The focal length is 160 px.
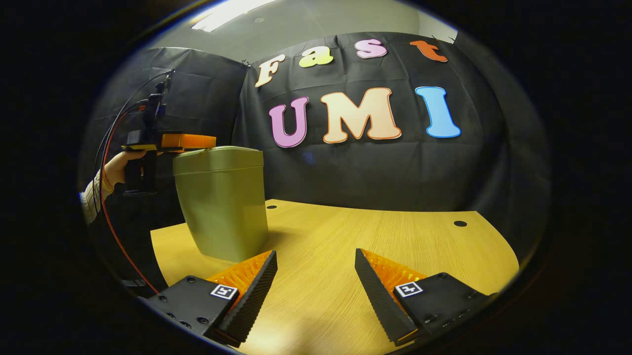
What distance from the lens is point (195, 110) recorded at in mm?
684

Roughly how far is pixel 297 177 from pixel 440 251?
0.795 meters

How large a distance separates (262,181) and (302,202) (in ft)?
1.736

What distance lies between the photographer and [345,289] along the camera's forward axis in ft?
0.746

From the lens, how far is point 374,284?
79 mm

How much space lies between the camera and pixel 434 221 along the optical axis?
0.461 m

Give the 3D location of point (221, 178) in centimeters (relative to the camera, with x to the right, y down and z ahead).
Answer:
(-18.8, -0.8, 26.6)

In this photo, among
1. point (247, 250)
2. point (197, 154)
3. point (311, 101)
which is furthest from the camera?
point (311, 101)

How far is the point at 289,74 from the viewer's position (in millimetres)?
814

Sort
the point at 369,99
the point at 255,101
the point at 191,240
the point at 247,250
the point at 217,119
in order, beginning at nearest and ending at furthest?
the point at 247,250
the point at 191,240
the point at 369,99
the point at 217,119
the point at 255,101

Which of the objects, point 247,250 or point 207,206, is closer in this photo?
point 207,206

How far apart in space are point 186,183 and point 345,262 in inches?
16.76

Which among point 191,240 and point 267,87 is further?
point 267,87

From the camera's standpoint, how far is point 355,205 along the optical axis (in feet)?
2.473

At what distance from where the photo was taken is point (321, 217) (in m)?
0.673

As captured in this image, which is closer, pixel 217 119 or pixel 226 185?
pixel 226 185

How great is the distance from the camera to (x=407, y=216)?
0.571 metres

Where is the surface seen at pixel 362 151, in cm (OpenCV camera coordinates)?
(20.8, -16.1, 67.6)

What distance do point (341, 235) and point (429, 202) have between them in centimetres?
44.1

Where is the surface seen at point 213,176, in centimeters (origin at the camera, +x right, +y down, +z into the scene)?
(-20.6, -1.4, 26.0)

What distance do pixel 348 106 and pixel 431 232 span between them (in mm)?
709

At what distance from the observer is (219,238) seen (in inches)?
11.40

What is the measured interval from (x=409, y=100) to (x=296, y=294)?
85.4 centimetres
